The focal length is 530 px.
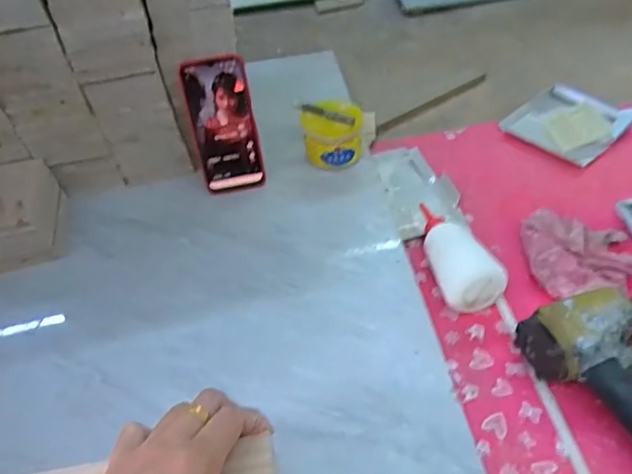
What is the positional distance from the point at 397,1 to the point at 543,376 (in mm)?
809

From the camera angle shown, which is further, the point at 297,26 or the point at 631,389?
the point at 297,26

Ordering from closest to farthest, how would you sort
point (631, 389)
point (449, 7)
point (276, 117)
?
point (631, 389) < point (276, 117) < point (449, 7)

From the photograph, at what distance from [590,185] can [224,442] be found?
57.9 cm

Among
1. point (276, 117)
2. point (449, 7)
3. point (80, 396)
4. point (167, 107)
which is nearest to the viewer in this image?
point (80, 396)

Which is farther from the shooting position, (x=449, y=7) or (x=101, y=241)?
(x=449, y=7)

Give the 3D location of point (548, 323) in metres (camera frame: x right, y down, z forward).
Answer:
(0.214, 0.080, 0.485)

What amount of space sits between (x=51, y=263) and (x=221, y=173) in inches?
9.00

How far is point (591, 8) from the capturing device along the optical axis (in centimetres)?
96.9

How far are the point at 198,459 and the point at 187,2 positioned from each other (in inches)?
19.08

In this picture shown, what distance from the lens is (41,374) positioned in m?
0.533

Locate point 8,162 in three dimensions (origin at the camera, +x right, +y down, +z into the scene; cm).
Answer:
(-37.8, -9.2, 66.5)

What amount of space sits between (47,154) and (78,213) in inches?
3.16

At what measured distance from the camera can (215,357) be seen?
0.552 metres

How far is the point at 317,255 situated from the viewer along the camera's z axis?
2.011 feet

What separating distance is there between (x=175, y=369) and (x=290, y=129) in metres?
0.369

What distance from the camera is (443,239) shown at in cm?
58.2

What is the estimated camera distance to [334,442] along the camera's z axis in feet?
1.548

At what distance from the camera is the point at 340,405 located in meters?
0.497

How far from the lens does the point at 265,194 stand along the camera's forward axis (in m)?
0.688

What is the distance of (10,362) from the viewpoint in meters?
0.545

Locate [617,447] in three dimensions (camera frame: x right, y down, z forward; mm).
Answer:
(262, 183, 458)

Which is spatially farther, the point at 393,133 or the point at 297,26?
the point at 297,26
